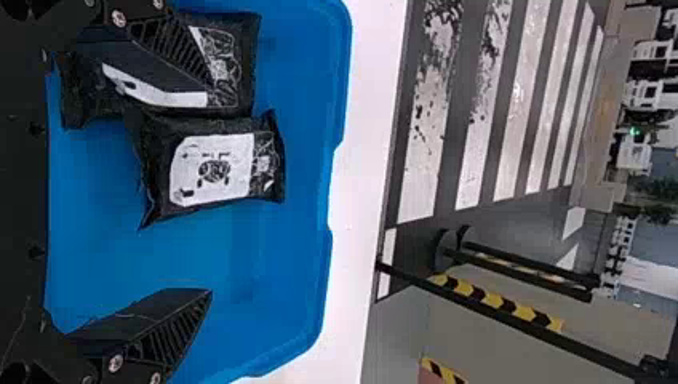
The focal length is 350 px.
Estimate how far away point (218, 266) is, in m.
0.334
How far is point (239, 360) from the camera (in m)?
0.294
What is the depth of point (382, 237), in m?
1.904
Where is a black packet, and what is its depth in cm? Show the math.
Location: (213, 159)
Endpoints: (141, 165), (282, 143)
Apparent size = √((282 - 141)² + (165 - 143)²) = 143 px
Real size ≈ 11.8 cm
Depth = focal length · real size / apparent size = 350 · 11.8 / 143 = 28.9 cm
